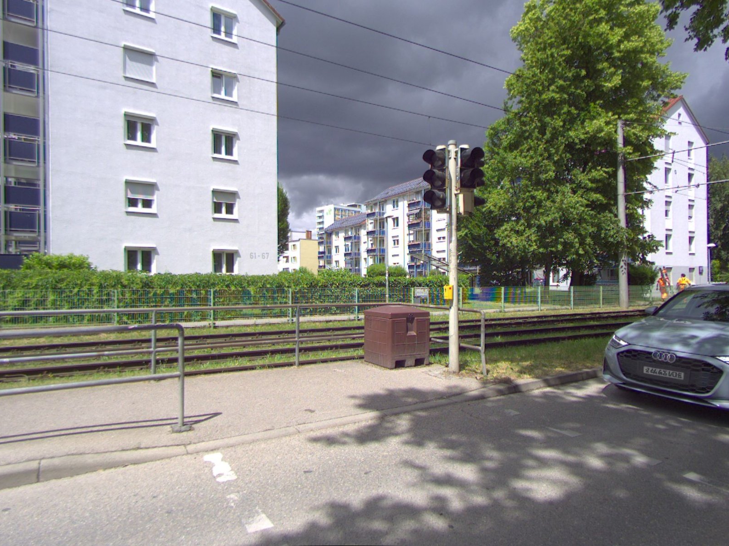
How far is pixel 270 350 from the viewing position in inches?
354

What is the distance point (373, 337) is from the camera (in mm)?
6778

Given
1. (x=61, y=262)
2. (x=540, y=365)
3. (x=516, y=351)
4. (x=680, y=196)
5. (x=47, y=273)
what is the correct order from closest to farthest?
(x=540, y=365), (x=516, y=351), (x=47, y=273), (x=61, y=262), (x=680, y=196)

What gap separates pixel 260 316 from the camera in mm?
14166

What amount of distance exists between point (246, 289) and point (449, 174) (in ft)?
35.0

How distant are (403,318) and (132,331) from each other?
8196 millimetres

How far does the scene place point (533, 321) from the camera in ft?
50.7

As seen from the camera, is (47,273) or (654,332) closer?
(654,332)

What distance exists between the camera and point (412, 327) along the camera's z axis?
6.74 metres

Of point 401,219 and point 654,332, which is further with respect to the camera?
point 401,219

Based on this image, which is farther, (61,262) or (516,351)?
(61,262)

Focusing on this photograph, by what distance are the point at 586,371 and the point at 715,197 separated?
75.7 m

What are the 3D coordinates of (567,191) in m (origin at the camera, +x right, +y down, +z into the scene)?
(10.96, -4.24, 24.79)

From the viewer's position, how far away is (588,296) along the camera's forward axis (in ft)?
90.9

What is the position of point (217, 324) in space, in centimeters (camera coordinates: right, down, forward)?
(-425, 144, 1282)

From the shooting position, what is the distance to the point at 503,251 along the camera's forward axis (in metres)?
25.9

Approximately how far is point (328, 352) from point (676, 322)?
18.8ft

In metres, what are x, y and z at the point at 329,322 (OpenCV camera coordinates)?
(-1.13, 1.51, 14.12)

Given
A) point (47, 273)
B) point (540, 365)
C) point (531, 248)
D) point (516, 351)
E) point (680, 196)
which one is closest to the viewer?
point (540, 365)

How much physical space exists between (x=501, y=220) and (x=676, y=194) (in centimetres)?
2630

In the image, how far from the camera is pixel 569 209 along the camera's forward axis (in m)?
23.9

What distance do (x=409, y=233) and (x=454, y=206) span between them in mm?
59565

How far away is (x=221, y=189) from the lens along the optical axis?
21346 mm
